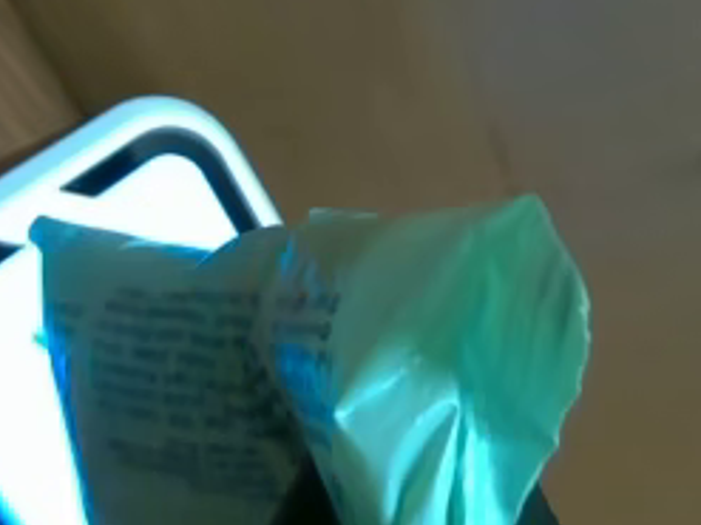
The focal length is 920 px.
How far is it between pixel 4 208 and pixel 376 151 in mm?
128

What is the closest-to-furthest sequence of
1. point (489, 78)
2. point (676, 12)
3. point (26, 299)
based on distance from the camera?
point (26, 299) → point (676, 12) → point (489, 78)

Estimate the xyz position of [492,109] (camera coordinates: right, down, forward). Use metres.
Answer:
(0.041, -0.044, 0.260)

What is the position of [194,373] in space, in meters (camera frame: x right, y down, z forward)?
(-0.017, 0.012, 0.106)

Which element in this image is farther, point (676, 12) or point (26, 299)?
point (676, 12)

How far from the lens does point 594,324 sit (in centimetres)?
28.9

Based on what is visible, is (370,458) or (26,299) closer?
(370,458)

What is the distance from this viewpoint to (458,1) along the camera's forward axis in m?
0.246

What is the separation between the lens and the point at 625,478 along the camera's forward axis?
1.052 feet

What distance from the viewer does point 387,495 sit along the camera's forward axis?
7.4cm

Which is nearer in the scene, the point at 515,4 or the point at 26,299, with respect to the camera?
the point at 26,299

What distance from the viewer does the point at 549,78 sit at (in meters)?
0.249

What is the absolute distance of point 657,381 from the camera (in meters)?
0.293

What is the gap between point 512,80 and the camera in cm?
25.3

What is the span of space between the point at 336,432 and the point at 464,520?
1.2 centimetres

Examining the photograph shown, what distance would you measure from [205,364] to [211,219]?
0.105 m

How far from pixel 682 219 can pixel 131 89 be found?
17.6 cm

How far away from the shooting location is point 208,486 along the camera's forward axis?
0.358 feet

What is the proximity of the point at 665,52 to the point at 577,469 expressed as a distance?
0.158 metres

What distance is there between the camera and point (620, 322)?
28.5 cm

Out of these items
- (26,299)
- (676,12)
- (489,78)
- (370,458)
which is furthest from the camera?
(489,78)

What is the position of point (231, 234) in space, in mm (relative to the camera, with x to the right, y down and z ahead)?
(-26, -7, 210)
